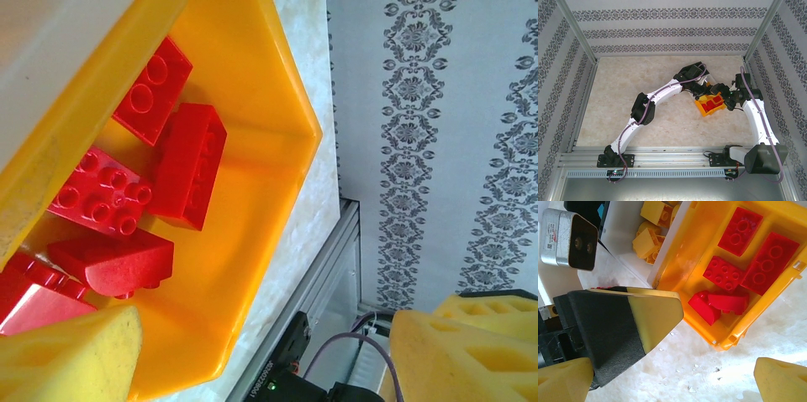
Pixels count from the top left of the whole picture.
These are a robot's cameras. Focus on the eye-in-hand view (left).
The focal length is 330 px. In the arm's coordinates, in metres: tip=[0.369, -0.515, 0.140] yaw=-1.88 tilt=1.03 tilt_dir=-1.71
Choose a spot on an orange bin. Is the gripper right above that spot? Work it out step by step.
Orange bin: pixel (310, 125)
Where the gripper would land: (79, 247)
Error right in the picture ≈ 0.098 m
Error up in the picture ≈ 0.047 m
Picture right, in the arm's axes = (cos(yaw), sin(yaw)) = (cos(-1.88), sin(-1.88)) = (-0.304, -0.953)
Picture up, in the arm's axes = (-sin(yaw), cos(yaw)) = (0.953, -0.304)
Move = error right × picture right + error up × picture up = 0.098 × (-0.304, -0.953) + 0.047 × (0.953, -0.304) = (0.015, -0.108) m
Goal = tip + move = (0.369, -0.515) + (0.015, -0.108) = (0.384, -0.623) m
Length of the move = √(0.015² + (-0.108)²) = 0.109 m
Lined up (within 0.02 m)? 0.109 ≥ 0.02, so no
